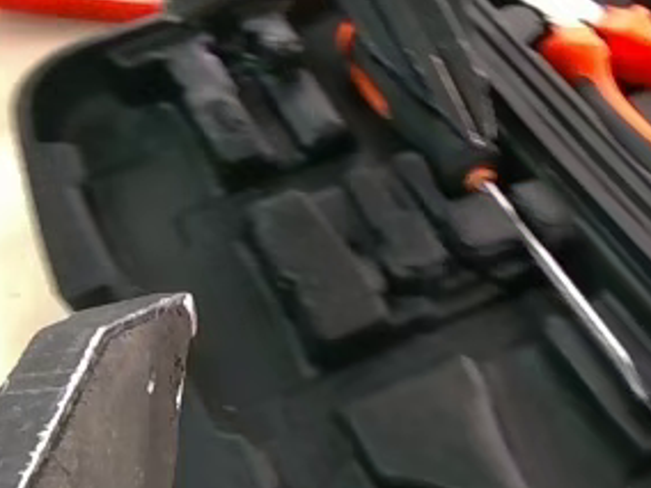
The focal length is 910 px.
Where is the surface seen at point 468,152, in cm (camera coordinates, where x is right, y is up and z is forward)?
(4.3, 2.7, 26.9)

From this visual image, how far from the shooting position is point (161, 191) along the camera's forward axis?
292mm

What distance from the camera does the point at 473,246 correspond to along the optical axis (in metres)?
0.25

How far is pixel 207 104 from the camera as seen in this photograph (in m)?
0.29

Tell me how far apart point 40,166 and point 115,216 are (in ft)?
0.09

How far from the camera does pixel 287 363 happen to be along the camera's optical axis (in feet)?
0.80

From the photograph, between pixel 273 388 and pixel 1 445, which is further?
pixel 273 388

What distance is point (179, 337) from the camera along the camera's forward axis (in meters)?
0.10

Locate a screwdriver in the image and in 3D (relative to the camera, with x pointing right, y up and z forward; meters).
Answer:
(578, 301), at (0.068, -0.015, 0.238)

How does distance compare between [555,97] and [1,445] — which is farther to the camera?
[555,97]

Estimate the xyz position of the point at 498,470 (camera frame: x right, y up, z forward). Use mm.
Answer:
(39, -52, 202)

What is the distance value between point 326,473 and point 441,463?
27mm

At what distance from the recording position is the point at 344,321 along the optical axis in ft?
0.78

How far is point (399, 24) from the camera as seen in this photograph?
0.28 m

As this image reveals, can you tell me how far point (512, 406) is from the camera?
0.746ft

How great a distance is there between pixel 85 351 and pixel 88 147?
23.9 cm

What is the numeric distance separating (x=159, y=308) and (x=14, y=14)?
32.5 centimetres

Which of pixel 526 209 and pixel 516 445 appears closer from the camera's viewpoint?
pixel 516 445
